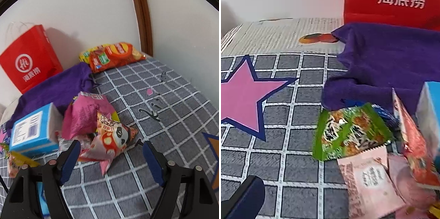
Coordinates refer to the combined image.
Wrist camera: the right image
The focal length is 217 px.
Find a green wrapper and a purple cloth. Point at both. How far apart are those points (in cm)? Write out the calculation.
Green wrapper: pixel (351, 131), depth ≈ 21.7 cm
Purple cloth: pixel (414, 62), depth ≈ 36.9 cm
Difference in the image plane ≈ 15.7 cm
Depth difference = 36.9 − 21.7 = 15.2 cm
Total distance = √(difference in the image plane² + depth difference²) = √(15.7² + 15.2²) = 21.9 cm
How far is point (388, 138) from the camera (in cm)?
23.0
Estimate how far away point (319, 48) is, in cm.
39.0
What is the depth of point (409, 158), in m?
0.213
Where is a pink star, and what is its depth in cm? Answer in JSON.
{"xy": [235, 100], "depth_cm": 28.3}
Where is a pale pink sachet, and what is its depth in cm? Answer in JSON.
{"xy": [370, 188], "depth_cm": 19.1}
